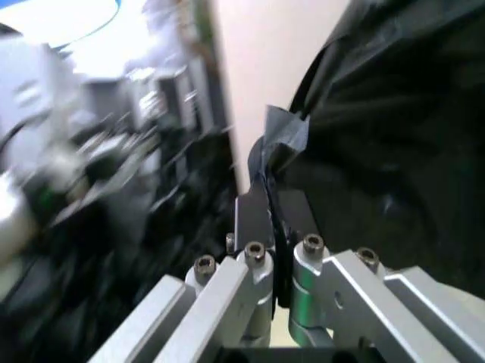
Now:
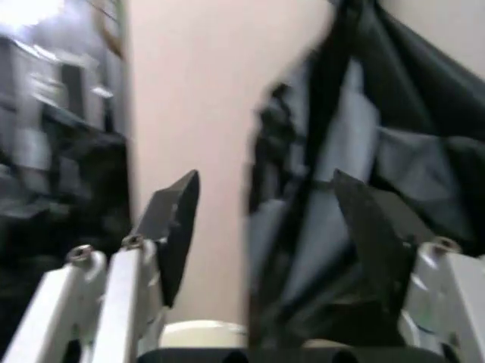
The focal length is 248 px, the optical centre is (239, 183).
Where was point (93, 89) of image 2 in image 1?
[184, 94]
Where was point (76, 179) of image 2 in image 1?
[186, 171]
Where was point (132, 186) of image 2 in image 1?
[233, 169]
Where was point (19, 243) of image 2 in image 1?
[154, 228]
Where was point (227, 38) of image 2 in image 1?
out of view
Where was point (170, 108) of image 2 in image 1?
[267, 86]
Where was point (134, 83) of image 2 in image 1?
[227, 73]
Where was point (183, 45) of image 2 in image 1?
[275, 21]
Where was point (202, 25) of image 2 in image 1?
out of view
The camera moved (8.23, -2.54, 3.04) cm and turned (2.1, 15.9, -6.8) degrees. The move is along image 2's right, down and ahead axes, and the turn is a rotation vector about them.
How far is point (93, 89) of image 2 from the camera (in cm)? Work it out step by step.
In image 1: (184, 94)
Lens distortion: small, but non-square pixels can throw off triangulation
Depth ≈ 103.2 cm
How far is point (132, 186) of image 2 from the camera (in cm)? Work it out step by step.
In image 1: (233, 169)
Lens distortion: small
Corrected for the turn = (233, 169) rotated by (-2.1, -15.9, 6.8) degrees = (163, 173)
Disparity in x = 163 - 132 = 31 px
Pixels from centre = 163 - 239 = -76 px
Depth = (focal length × move right - pixels from centre × move ahead) / disparity = (248 × 8.23 - (-76) × 3.04) / 31 = (2041.04 - (-231.04)) / 31 = 2272.08 / 31 = 73.3 cm
